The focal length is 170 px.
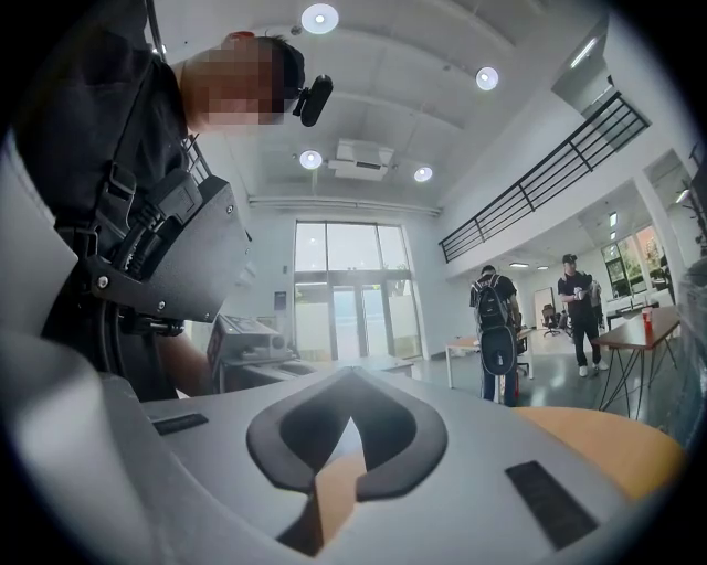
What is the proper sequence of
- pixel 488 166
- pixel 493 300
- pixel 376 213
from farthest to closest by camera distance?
pixel 376 213 → pixel 488 166 → pixel 493 300

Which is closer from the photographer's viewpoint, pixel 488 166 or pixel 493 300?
pixel 493 300

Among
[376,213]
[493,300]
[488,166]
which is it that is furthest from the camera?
[376,213]

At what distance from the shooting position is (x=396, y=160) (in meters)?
5.120

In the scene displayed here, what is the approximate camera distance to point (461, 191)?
5164 millimetres

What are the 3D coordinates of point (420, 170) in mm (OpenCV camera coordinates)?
(2221, -3677, 4727)

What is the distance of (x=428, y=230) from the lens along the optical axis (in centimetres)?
661.1

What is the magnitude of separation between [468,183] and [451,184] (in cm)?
80.7

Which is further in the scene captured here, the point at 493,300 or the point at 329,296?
the point at 329,296

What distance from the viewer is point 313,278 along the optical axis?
5443 mm

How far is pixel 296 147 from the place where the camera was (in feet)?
14.031

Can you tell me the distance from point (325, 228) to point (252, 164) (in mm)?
3321

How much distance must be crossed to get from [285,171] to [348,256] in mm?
3820

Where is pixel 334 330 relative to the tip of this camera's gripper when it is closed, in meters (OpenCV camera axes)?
(-0.599, 1.514, 5.043)

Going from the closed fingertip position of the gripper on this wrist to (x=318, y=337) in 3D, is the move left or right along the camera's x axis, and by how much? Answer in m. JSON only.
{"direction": "left", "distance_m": 1.069}

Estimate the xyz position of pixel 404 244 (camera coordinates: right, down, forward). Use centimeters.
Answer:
(206.9, -147.8, 645.3)

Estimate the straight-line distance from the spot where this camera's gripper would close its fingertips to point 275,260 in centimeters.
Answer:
558.6

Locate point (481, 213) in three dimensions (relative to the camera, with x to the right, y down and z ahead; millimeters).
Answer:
(4132, -2193, 4413)

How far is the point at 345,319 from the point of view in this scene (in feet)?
17.532

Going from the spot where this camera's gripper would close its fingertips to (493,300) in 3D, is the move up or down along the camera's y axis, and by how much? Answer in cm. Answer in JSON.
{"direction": "down", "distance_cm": 16.6}

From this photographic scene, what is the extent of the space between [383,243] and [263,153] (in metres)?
5.313

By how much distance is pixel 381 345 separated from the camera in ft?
17.488

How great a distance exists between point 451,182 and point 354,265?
505.1cm

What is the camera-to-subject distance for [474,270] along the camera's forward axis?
529.3 centimetres

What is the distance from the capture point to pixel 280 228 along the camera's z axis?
5395 millimetres

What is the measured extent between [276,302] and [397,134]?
21.335ft
